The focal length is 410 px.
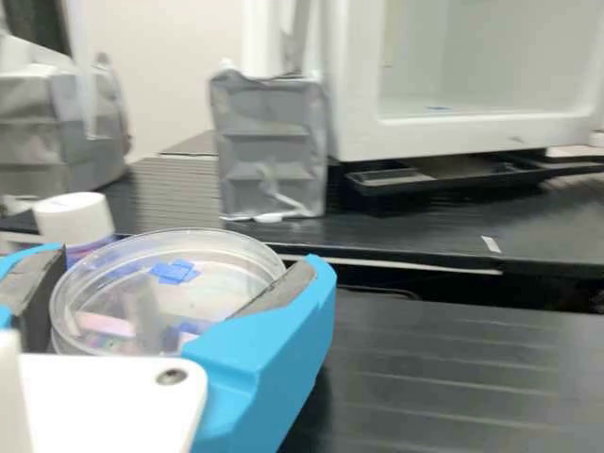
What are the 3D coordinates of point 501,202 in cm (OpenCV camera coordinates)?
(17.5, -2.1, 37.1)

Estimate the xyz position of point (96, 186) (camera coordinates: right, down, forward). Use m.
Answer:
(-0.216, -0.041, 0.429)

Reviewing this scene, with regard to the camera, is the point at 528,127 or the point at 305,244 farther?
the point at 528,127

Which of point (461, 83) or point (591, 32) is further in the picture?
point (461, 83)

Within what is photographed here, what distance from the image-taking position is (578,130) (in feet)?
1.44

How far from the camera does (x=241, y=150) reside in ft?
1.07

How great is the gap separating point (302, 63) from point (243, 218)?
176 mm

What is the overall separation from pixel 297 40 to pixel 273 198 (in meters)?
0.17

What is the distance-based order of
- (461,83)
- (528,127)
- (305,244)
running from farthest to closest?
(461,83)
(528,127)
(305,244)

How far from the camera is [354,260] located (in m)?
0.29

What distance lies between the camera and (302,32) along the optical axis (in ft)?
1.31

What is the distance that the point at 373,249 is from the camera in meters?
0.29

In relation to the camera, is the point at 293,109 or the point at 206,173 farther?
the point at 206,173

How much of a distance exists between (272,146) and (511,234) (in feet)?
0.63

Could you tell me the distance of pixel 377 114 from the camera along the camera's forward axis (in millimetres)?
355

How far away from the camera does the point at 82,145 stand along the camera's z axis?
40.1cm

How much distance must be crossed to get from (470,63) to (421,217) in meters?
0.34

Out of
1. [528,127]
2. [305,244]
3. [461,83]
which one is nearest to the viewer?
[305,244]

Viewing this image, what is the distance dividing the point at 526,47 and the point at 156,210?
1.485 feet

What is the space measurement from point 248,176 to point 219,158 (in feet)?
0.09

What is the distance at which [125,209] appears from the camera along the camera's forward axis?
377 mm

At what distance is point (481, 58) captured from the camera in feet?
1.80

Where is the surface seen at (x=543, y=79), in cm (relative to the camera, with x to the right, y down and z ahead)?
(26.8, -16.6, 47.0)
